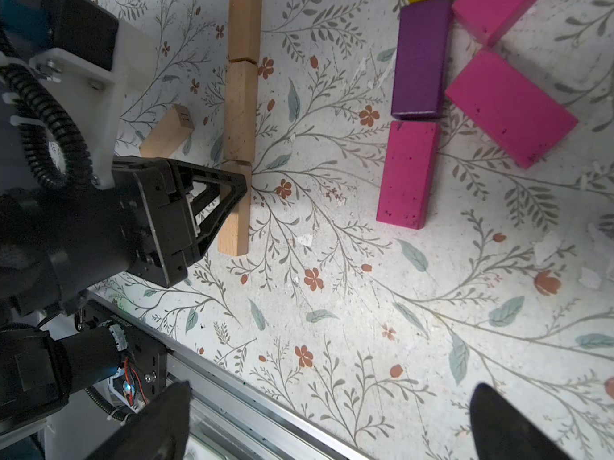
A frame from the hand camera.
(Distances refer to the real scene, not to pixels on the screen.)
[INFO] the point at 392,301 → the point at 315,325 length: 7.1 centimetres
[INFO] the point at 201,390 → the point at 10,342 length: 19.2 centimetres
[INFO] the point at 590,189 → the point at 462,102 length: 7.7 centimetres
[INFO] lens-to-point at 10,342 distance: 33.0 centimetres
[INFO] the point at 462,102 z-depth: 16.0 centimetres
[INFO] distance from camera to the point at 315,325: 24.7 centimetres
